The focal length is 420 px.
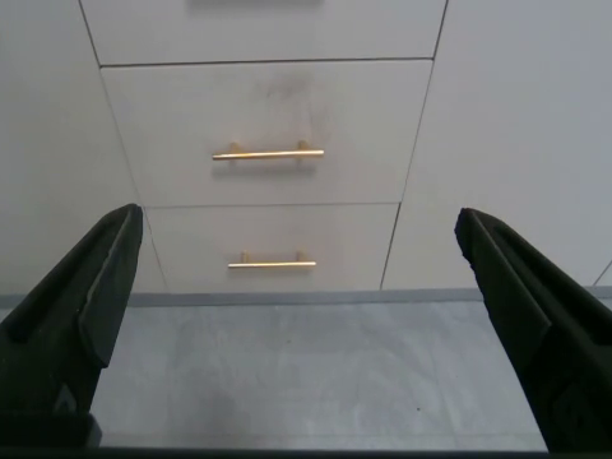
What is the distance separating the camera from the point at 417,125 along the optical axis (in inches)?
22.81

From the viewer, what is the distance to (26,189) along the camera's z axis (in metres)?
0.601

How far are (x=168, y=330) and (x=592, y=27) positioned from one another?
792mm

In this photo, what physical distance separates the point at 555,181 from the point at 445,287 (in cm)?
29.4

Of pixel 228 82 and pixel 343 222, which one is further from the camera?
pixel 343 222

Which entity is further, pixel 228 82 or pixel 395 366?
pixel 395 366

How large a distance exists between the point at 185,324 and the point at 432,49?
63.5 centimetres

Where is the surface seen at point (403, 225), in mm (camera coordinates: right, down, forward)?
(163, -8, 722)

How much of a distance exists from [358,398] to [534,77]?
0.553m

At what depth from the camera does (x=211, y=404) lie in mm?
707

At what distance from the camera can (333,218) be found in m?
0.700

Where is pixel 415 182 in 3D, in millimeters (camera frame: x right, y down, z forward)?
(166, -72, 656)

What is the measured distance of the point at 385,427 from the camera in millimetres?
701

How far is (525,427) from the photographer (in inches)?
28.35

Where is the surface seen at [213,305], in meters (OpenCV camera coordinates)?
(-0.189, 0.154, 0.834)

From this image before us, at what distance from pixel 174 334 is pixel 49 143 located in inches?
16.44

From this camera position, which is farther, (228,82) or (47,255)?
(47,255)

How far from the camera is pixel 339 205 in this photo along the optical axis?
2.228 feet

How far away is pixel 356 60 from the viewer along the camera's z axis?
0.508 meters

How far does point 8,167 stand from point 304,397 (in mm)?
596

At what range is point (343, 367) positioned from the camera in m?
0.762
